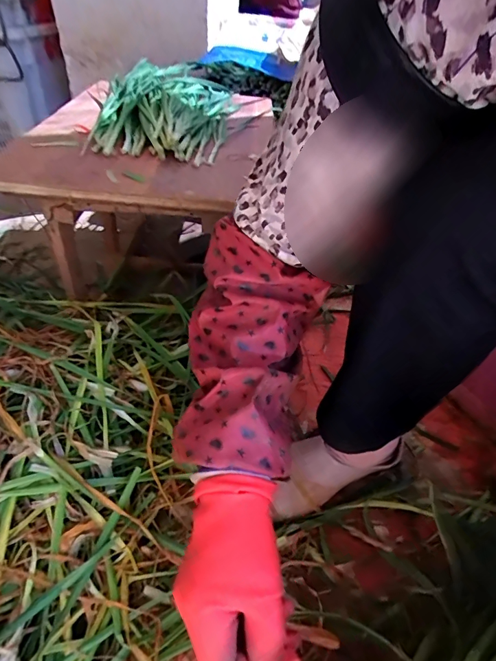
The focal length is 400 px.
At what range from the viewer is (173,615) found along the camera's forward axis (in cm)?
39.6

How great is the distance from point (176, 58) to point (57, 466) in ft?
3.346

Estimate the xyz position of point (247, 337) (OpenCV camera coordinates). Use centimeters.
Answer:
(0.0, 0.6, 33.1)

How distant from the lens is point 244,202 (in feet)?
1.125

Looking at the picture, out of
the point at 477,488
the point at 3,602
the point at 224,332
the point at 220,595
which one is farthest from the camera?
the point at 477,488

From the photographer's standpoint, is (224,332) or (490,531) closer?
(224,332)

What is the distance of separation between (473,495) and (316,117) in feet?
1.675

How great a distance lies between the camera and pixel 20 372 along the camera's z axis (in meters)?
0.470

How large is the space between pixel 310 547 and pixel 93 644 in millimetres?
234

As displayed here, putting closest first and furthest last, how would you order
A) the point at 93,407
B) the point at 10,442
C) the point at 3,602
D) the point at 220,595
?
the point at 220,595 → the point at 3,602 → the point at 10,442 → the point at 93,407

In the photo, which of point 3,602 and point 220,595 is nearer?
point 220,595

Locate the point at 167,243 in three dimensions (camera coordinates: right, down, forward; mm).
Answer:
(-180, -194, 892)

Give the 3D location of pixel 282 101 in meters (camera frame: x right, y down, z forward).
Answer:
(0.078, -0.525, 0.914)

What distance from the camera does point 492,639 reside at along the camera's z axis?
0.890 feet

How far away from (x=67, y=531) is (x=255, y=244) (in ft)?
1.136

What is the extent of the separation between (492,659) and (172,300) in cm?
58.1

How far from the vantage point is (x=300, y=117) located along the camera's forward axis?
26.7 cm

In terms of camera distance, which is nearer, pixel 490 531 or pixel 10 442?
pixel 10 442

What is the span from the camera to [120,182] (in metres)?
0.505

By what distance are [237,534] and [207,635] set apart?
0.058 meters

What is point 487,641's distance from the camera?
27.0cm

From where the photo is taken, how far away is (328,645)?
0.380 meters

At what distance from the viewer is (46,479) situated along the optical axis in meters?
0.417
